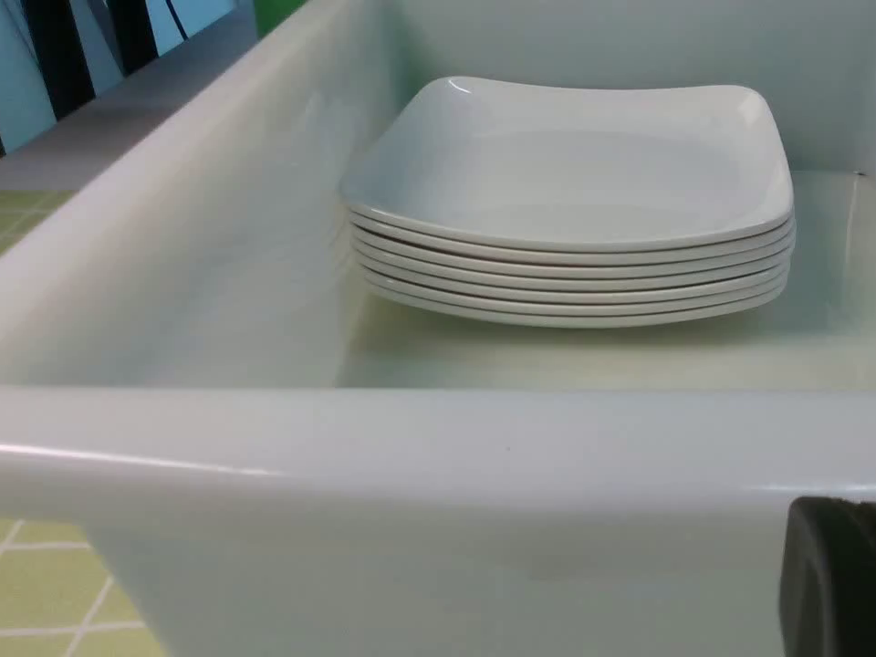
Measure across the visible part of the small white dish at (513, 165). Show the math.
Real span ≈ 22.5 cm
Edges: (363, 159), (788, 173)
Span in the image = √((788 - 363)² + (173 - 159)²) = 425 px
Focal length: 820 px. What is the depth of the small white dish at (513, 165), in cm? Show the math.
Distance from the camera = focal length · real span / span in the image = 820 · 22.5 / 425 = 43.4 cm
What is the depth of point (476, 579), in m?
0.178
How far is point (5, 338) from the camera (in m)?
0.191
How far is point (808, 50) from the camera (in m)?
0.574
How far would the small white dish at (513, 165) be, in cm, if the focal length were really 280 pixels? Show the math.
Distance from the camera = focal length · real span / span in the image = 280 · 22.5 / 425 = 14.8 cm
